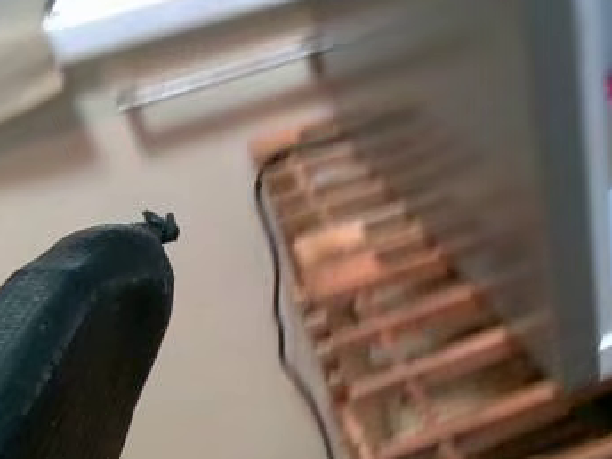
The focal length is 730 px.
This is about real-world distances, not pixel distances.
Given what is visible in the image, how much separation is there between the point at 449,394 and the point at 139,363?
0.342 metres

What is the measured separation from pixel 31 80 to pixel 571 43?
48.9 cm

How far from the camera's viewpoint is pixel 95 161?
693 mm

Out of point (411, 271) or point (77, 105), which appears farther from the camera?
point (77, 105)

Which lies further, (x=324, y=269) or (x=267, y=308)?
(x=267, y=308)

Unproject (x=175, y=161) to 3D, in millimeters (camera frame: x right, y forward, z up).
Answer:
(-128, 711, 67)

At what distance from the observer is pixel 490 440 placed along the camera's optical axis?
37.7 centimetres

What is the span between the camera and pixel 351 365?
1.492 ft

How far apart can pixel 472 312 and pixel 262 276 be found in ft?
1.253

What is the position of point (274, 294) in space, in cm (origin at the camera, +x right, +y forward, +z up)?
(-3.5, 81.2, -7.1)

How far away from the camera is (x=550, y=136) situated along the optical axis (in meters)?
0.289

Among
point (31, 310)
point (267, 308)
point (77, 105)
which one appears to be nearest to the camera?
point (31, 310)

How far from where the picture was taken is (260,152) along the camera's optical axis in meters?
0.703

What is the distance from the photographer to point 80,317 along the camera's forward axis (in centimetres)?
7.2

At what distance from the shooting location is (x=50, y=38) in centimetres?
62.2

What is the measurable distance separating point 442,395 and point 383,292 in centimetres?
9.4

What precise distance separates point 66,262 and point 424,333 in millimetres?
385

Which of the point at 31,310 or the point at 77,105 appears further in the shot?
the point at 77,105

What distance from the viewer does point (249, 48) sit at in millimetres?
673

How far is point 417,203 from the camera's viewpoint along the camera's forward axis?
509mm

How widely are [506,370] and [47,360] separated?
374 millimetres

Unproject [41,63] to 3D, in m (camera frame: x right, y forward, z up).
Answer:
(-0.226, 0.619, 0.142)

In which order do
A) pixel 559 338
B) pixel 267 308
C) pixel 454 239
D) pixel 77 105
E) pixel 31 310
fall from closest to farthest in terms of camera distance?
pixel 31 310 → pixel 559 338 → pixel 454 239 → pixel 77 105 → pixel 267 308
